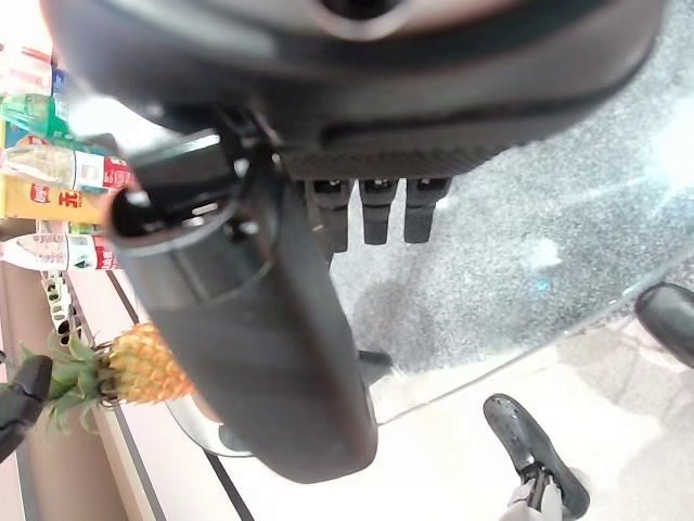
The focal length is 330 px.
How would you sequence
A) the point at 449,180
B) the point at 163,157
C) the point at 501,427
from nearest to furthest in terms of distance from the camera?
the point at 163,157 → the point at 449,180 → the point at 501,427

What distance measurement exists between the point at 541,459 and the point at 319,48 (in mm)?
600

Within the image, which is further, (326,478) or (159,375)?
(159,375)

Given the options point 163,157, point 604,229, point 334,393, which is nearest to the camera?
point 163,157

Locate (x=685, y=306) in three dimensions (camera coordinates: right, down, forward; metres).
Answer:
(0.388, 0.042, 0.368)

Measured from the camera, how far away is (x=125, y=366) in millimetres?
278

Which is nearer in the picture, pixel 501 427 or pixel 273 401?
pixel 273 401

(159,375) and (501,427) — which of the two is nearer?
(159,375)

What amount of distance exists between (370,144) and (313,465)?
7.6 centimetres

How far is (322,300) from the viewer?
6.6 cm

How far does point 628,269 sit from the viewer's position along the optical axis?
405 mm

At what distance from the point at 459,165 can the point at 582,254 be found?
46.4 centimetres

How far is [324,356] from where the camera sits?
0.218 ft

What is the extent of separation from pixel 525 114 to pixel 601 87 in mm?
11

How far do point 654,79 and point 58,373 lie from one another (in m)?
0.68

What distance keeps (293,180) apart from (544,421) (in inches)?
22.85

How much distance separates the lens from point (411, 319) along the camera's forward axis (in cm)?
58.5

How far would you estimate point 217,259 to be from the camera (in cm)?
4.9

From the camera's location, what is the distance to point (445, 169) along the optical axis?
6.6cm

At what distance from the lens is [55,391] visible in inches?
10.54

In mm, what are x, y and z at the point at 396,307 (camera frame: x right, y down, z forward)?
(94, 69, 606)

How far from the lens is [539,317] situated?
0.46 metres

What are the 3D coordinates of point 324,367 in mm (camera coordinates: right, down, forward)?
(-4, 20, 67)
